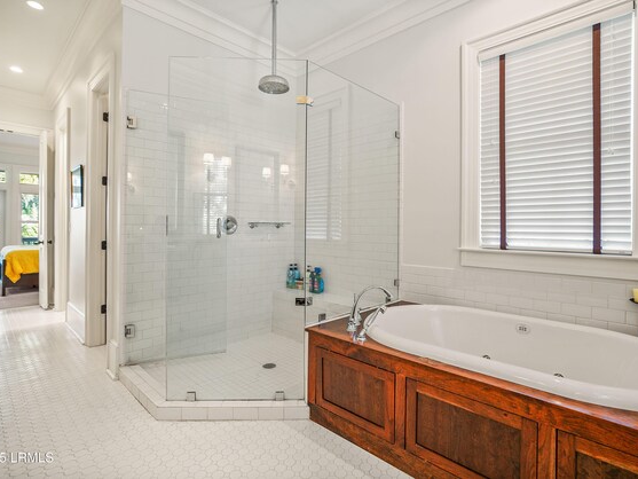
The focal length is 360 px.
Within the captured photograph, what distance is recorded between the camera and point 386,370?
1784mm

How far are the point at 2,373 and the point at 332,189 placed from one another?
2.91 metres

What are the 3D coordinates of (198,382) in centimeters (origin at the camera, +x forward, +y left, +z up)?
(237, 78, -93)

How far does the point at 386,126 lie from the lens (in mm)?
2998

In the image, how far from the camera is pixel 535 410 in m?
1.30

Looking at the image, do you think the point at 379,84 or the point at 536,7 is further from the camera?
the point at 379,84

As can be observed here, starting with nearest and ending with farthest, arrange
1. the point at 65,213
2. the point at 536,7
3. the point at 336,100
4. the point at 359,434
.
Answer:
1. the point at 359,434
2. the point at 536,7
3. the point at 336,100
4. the point at 65,213

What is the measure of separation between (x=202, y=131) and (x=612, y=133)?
2.67 metres

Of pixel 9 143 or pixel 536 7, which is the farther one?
pixel 9 143

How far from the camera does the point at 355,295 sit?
2.74m

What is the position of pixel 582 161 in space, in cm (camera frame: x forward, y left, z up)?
(212, -160, 48)

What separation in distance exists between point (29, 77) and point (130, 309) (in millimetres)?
3719

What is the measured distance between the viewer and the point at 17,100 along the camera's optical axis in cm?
497

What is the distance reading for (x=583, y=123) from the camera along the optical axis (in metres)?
2.11

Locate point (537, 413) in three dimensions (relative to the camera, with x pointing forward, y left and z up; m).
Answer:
(1.30, -0.81, -0.64)

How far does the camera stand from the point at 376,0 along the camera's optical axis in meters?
2.94

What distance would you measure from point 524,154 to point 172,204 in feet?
8.21

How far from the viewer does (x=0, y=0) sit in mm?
3080

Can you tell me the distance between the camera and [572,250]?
7.08 ft

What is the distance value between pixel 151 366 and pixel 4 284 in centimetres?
473

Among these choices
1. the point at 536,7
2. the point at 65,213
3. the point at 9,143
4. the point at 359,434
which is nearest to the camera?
the point at 359,434

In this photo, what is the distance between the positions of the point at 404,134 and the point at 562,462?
2.39 m

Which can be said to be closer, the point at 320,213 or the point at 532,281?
the point at 532,281
